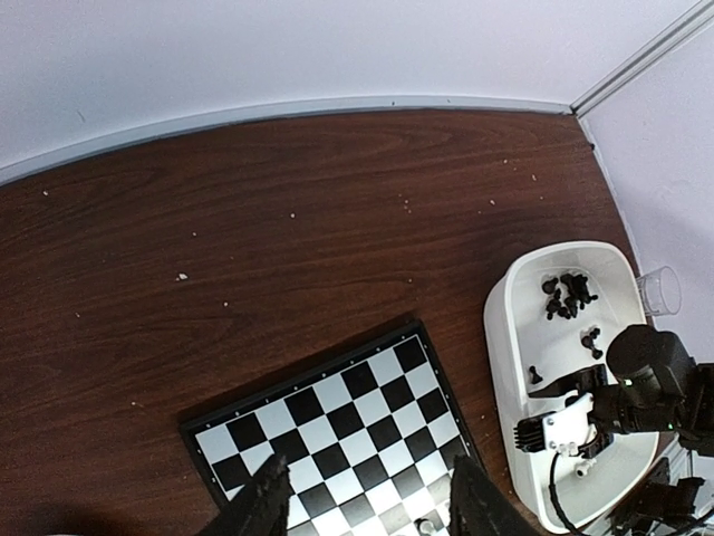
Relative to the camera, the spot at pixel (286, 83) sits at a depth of 17 inches.
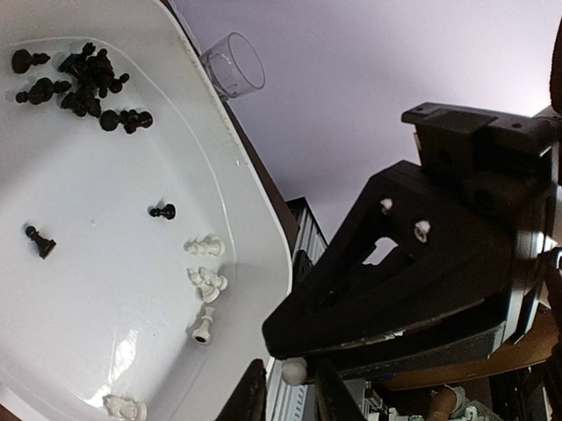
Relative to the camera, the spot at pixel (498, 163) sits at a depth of 3 inches.
